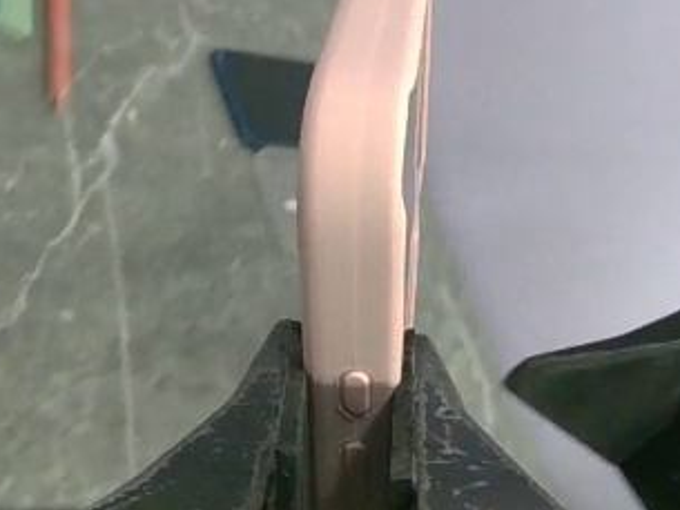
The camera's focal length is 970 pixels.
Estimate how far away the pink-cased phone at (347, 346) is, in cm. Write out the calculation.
Physical size ~ 1.1 cm
Edges: (304, 344), (402, 349)
Size in the image = sqrt((402 - 304)**2 + (349 - 344)**2) = 98 px
Distance = focal length * physical size / size in the image = 970 * 1.1 / 98 = 10.9 cm
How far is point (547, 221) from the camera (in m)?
0.857
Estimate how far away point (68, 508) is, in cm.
40.6
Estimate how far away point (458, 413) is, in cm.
10.6
